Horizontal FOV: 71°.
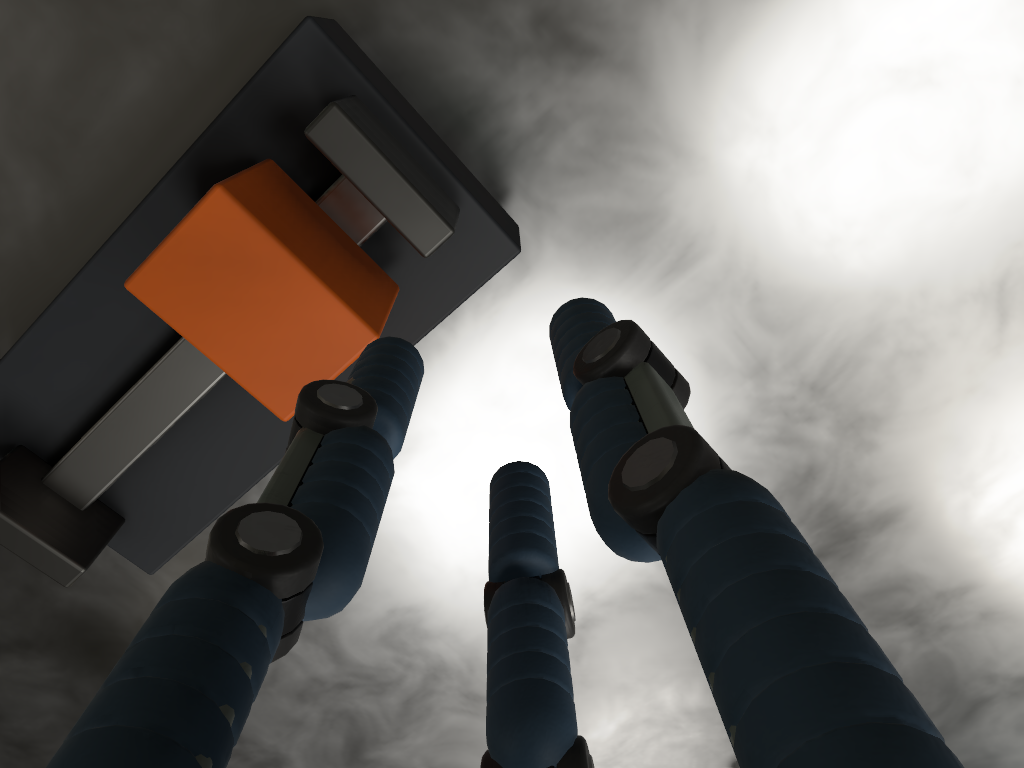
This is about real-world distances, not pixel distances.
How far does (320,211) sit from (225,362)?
0.232 feet

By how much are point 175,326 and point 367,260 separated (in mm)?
76

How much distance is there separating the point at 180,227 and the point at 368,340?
0.068m

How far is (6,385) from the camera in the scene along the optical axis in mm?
325

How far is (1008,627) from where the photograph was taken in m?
0.483

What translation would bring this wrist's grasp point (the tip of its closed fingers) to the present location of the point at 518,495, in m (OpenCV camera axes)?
(0.005, 0.018, 0.005)

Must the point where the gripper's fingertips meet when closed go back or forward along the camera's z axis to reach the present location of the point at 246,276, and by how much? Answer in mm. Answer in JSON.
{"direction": "forward", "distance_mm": 66}

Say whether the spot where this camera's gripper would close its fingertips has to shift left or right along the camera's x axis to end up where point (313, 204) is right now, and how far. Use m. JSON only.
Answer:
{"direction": "left", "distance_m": 0.073}

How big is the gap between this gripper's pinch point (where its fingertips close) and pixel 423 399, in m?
0.241

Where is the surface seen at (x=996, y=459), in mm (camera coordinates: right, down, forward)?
(289, 45, 426)

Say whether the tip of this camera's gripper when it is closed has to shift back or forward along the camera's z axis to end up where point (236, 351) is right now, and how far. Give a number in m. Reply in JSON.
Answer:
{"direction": "forward", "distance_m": 0.077}

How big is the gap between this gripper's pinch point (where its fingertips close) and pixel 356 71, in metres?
0.173

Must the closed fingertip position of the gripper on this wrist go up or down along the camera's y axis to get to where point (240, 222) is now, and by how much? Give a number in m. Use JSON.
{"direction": "up", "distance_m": 0.059}

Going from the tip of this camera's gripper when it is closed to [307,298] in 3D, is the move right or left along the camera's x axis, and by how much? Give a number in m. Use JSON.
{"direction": "left", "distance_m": 0.064}

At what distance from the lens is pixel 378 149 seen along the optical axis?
245mm

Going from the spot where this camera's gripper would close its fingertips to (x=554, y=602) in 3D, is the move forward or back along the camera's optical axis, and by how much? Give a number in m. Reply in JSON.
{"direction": "back", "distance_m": 0.023}

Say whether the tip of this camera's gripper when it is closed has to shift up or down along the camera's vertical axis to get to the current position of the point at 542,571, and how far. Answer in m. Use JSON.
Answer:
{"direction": "down", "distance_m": 0.032}

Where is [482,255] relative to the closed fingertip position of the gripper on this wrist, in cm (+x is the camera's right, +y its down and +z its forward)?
(-0.9, -6.3, 13.5)

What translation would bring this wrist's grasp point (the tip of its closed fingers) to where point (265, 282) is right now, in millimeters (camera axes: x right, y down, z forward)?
(-77, -42, 67)

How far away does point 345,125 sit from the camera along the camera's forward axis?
0.241 m
